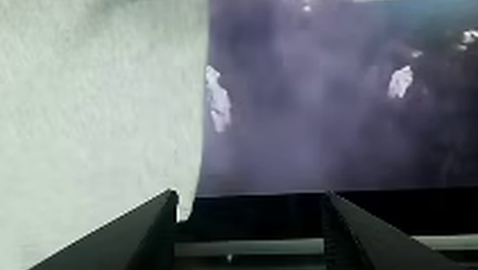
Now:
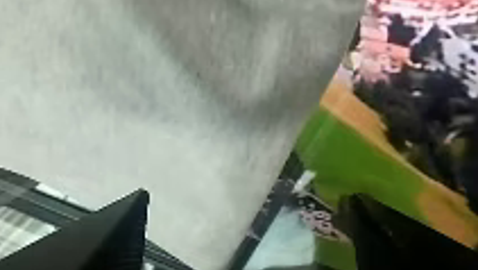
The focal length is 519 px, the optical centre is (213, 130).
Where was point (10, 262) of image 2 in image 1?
on the gripper
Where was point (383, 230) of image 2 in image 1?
on the gripper
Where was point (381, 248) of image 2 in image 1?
on the gripper
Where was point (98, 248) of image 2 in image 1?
on the gripper
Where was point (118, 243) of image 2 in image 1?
on the gripper
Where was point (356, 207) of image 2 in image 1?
on the gripper
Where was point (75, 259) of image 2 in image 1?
on the gripper
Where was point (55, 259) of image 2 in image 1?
on the gripper
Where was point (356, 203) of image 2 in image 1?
on the gripper
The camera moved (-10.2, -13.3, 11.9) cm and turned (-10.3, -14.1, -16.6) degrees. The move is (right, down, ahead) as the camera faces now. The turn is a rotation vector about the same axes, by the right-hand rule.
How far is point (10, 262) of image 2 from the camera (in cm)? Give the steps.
Same point in image 1: it moves with the camera, so can't triangulate
Depth ≈ 11.1 cm
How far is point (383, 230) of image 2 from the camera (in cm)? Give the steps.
Same point in image 1: it moves with the camera, so can't triangulate
Depth ≈ 13.5 cm
